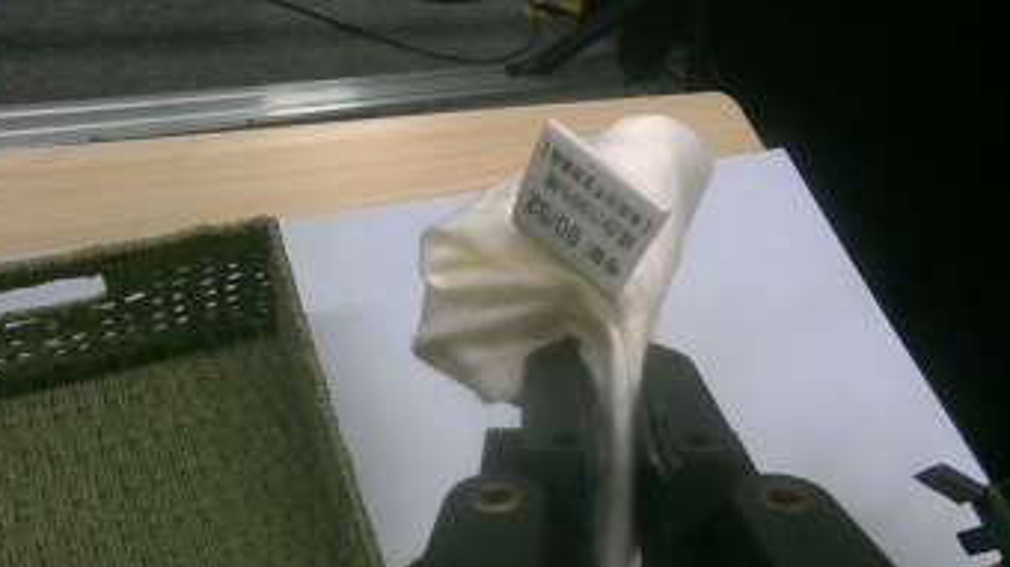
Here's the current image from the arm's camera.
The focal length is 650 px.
**Question:** If every pixel's x were replaced by width minus x, which side would the woven green basket at x=135, y=485 land on, left or right?
**Answer:** Right

**Question:** Rotating the image by a half turn, which half holds the woven green basket at x=135, y=485, right or left?
**Answer:** Right

